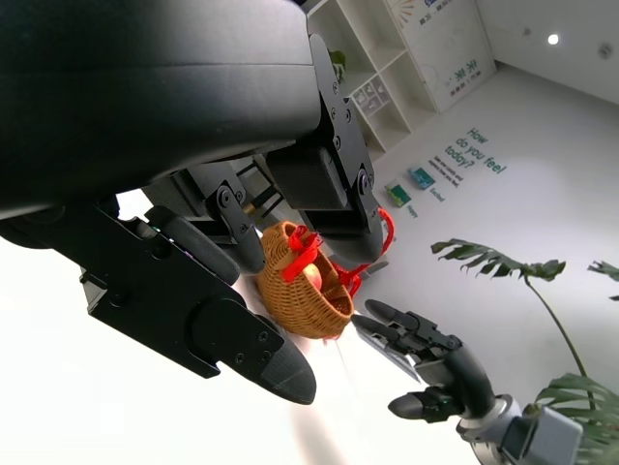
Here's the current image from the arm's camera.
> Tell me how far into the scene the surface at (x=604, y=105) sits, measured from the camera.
Close to 296.7 centimeters.
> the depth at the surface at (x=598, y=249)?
About 248.7 centimeters from the camera.
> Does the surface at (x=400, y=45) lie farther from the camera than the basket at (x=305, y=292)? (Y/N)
Y
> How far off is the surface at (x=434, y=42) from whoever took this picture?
It's 355.6 centimeters away.
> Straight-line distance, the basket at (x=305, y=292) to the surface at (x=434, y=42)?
approx 374.1 centimeters
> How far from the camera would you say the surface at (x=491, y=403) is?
40.2 centimeters or so.
